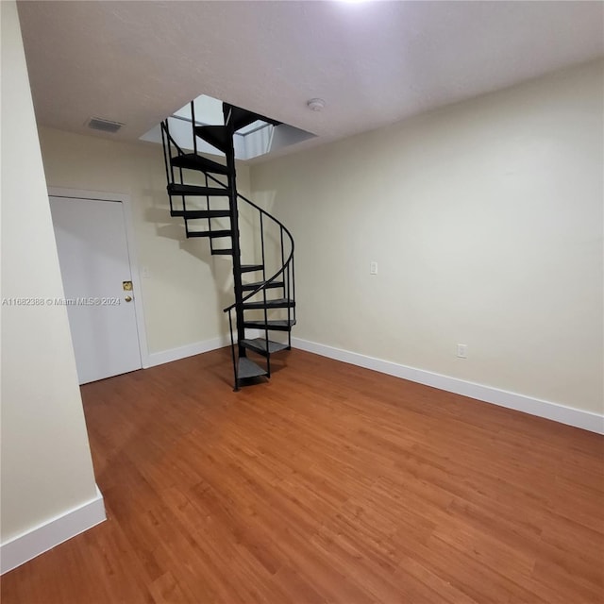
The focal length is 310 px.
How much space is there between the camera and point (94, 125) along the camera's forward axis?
2.83 m

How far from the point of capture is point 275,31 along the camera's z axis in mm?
1643

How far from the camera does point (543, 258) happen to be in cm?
235

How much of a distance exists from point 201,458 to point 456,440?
181cm

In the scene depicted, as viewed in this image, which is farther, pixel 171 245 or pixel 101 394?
pixel 171 245

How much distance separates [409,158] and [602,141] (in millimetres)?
1352

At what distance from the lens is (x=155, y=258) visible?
12.1ft

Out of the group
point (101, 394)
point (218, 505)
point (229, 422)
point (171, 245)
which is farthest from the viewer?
point (171, 245)

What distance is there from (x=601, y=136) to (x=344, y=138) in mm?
2117

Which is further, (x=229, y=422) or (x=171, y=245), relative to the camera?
(x=171, y=245)

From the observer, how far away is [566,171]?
2191mm

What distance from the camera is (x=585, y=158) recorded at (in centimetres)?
211

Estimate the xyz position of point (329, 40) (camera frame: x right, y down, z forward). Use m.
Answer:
(0.16, -1.46, 1.72)

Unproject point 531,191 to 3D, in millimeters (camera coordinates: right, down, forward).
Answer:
(1737, -838, 2332)

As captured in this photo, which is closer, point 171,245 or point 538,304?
point 538,304

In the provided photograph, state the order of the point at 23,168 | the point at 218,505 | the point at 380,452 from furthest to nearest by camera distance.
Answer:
the point at 380,452, the point at 218,505, the point at 23,168

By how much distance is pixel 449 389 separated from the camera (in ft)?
9.73

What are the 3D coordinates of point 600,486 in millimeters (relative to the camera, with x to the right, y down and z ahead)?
(1730, 1069, 1787)

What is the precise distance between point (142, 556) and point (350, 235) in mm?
3122

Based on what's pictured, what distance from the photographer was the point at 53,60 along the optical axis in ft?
6.11

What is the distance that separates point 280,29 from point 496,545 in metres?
2.79

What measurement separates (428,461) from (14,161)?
2693mm

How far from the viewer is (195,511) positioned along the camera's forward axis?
5.50ft
